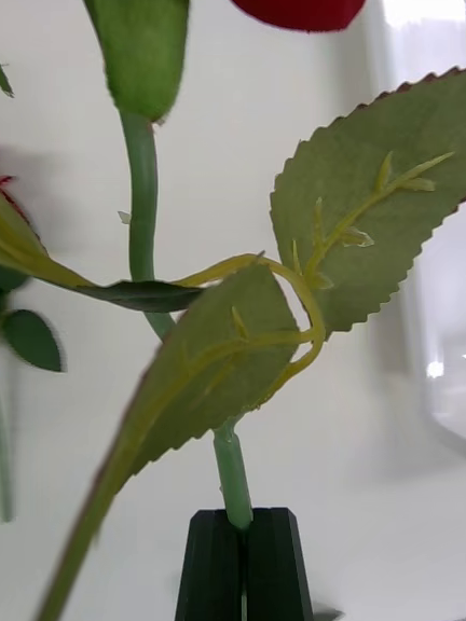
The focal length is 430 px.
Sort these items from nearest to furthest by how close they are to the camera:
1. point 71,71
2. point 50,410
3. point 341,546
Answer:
point 71,71, point 50,410, point 341,546

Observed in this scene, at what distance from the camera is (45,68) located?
281 mm

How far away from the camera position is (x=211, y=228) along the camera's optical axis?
12.33 inches

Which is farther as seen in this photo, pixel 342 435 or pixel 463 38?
pixel 342 435

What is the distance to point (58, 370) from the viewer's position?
331 mm

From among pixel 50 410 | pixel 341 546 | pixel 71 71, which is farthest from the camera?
pixel 341 546

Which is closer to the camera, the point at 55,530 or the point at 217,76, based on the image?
the point at 217,76

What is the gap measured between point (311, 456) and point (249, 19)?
33.7 centimetres

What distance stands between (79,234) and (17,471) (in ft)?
0.677

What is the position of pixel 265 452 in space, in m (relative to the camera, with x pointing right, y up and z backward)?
(0.028, -0.121, -0.362)

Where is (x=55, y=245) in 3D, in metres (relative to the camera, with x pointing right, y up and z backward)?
(-0.130, 0.048, -0.310)

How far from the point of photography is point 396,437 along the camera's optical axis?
14.42 inches

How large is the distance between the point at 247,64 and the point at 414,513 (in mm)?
403

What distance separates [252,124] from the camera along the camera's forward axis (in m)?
0.297

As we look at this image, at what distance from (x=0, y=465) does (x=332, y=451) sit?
0.917 feet

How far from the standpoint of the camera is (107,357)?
33.3cm

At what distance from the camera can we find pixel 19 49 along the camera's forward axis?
277 millimetres

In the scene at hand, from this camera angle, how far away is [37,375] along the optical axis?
0.333 metres

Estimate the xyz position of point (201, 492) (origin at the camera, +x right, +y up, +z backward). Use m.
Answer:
(-0.028, -0.158, -0.368)

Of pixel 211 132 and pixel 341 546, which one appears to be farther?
pixel 341 546

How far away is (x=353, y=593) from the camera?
407 mm

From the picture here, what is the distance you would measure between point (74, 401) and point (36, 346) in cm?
5.5

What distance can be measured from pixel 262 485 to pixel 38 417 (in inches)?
7.76
